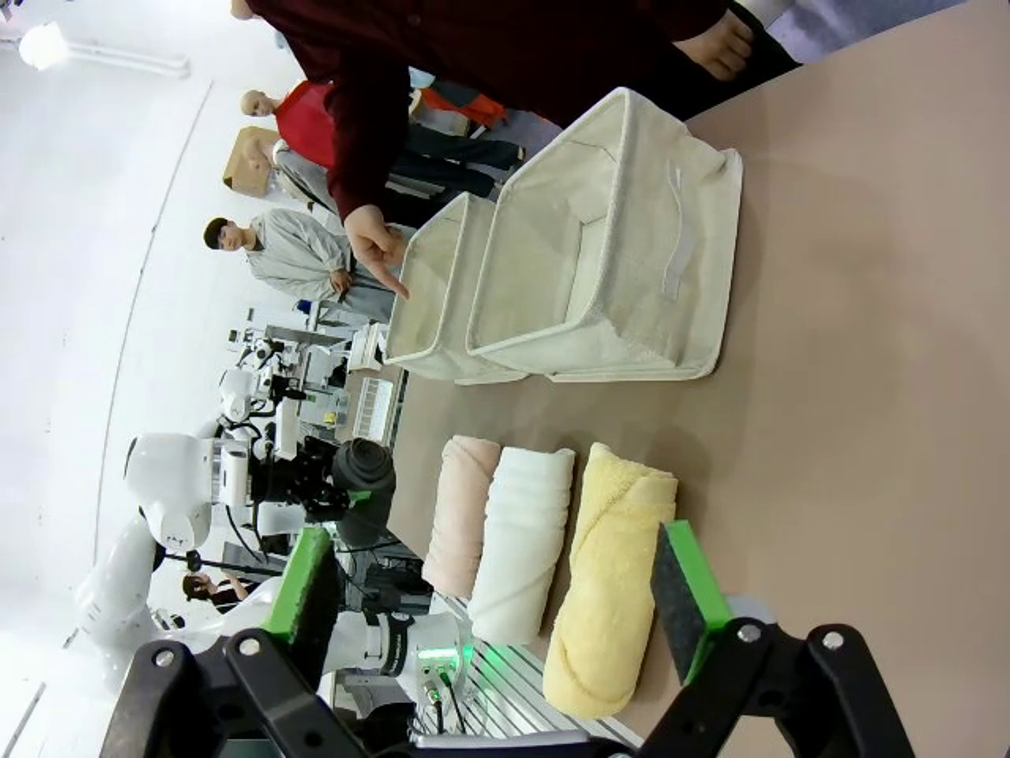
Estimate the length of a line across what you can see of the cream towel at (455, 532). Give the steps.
Physical size ≈ 21.4 cm
Endpoints: (444, 592), (474, 437)
Size in the image = √((474 - 444)² + (592 - 437)²) = 158 px
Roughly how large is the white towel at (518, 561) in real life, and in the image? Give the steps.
Physical size ≈ 20.2 cm
Endpoints: (504, 644), (537, 454)
Size in the image = √((537 - 504)² + (644 - 454)²) = 193 px
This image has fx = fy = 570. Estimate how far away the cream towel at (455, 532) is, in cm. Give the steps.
Distance = focal length · physical size / size in the image = 570 · 21.4 / 158 = 77.2 cm
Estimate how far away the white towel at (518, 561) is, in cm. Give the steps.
Distance = focal length · physical size / size in the image = 570 · 20.2 / 193 = 59.7 cm
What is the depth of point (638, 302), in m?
0.422
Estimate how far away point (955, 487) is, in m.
0.253
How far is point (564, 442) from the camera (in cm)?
64.4
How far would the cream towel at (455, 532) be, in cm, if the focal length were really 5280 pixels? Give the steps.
Distance = focal length · physical size / size in the image = 5280 · 21.4 / 158 = 715.1 cm
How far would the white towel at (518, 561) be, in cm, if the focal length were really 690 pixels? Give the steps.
Distance = focal length · physical size / size in the image = 690 · 20.2 / 193 = 72.2 cm
